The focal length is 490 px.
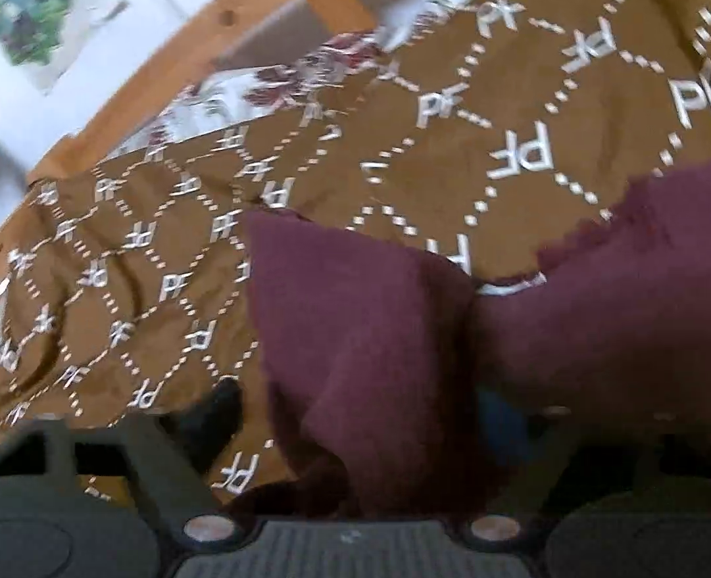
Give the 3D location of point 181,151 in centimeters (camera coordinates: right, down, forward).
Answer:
(-18.2, -14.3, 47.3)

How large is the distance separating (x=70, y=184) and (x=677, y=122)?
0.568 metres

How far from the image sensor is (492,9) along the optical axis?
0.267 m

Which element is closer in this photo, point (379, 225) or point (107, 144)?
point (379, 225)

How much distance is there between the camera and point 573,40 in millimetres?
225

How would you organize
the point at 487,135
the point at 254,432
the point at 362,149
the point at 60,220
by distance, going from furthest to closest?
the point at 60,220
the point at 362,149
the point at 254,432
the point at 487,135

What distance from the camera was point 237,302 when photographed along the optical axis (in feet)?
1.196

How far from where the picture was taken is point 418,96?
297 mm

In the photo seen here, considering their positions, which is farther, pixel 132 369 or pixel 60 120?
pixel 60 120

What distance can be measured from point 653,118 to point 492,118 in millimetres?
92

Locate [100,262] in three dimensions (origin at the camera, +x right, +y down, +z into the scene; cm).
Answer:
(-25.4, -2.5, 43.8)

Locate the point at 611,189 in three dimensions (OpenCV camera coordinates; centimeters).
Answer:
(11.8, -4.5, 19.9)

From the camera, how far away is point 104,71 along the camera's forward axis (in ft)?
1.960

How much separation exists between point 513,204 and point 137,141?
1.523 ft

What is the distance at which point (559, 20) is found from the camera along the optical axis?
0.763ft

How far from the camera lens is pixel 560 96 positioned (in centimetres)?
22.7

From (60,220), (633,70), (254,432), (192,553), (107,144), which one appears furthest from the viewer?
(107,144)

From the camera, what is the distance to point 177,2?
20.05 inches

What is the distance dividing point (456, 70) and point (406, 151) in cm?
6.4

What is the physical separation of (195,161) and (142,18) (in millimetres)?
279

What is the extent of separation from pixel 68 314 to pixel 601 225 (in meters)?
0.463

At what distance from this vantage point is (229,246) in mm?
400

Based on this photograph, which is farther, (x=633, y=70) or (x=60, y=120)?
(x=60, y=120)
